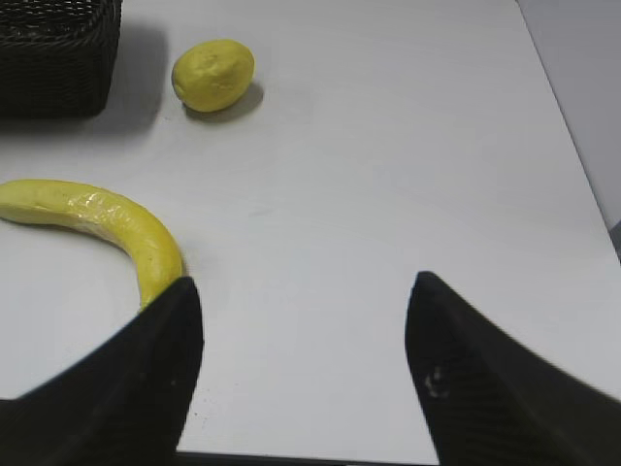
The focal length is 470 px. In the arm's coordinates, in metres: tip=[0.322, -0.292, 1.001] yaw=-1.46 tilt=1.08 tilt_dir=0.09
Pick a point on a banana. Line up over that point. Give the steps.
Banana: at (102, 224)
Going straight down, the gripper lands: below the picture
Offset right in the picture ≈ -0.137 m
Offset up in the picture ≈ 0.152 m
Picture right, in the arm's axes = (cos(yaw), sin(yaw)) = (cos(-1.46), sin(-1.46)) = (0.111, -0.994)
Picture up, in the arm's axes = (-sin(yaw), cos(yaw)) = (0.994, 0.111)
Move = offset right × picture right + offset up × picture up = -0.137 × (0.111, -0.994) + 0.152 × (0.994, 0.111) = (0.136, 0.153) m
New position = tip + move = (0.322, -0.292) + (0.136, 0.153) = (0.458, -0.139) m
Distance to move = √(0.136² + 0.153²) = 0.205 m
Already lined up (within 0.02 m)? 0.205 ≥ 0.02, so no
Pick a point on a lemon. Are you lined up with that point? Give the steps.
Lemon: at (212, 74)
Going straight down, the gripper lands: below the picture
Offset right in the picture ≈ -0.073 m
Offset up in the picture ≈ 0.305 m
Picture right, in the arm's axes = (cos(yaw), sin(yaw)) = (cos(-1.46), sin(-1.46)) = (0.111, -0.994)
Picture up, in the arm's axes = (-sin(yaw), cos(yaw)) = (0.994, 0.111)
Move = offset right × picture right + offset up × picture up = -0.073 × (0.111, -0.994) + 0.305 × (0.994, 0.111) = (0.295, 0.106) m
New position = tip + move = (0.322, -0.292) + (0.295, 0.106) = (0.617, -0.186) m
Distance to move = √(0.295² + 0.106²) = 0.313 m
Lined up (within 0.02 m)? 0.313 ≥ 0.02, so no
